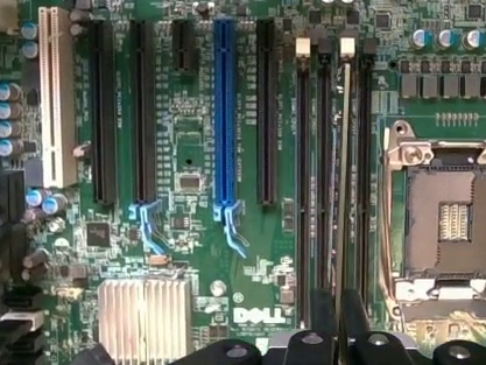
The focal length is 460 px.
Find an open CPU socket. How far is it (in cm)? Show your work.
Location: (459, 220)
Edges: (454, 308), (457, 142)
Size in the image = √((457 − 454)² + (308 − 142)²) = 166 px
Physical size ≈ 8.5 cm
Distance = focal length × physical size / size in the image = 460 × 8.5 / 166 = 23.6 cm
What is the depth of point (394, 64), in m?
0.231
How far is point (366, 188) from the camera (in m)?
0.231
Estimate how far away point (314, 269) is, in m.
0.236
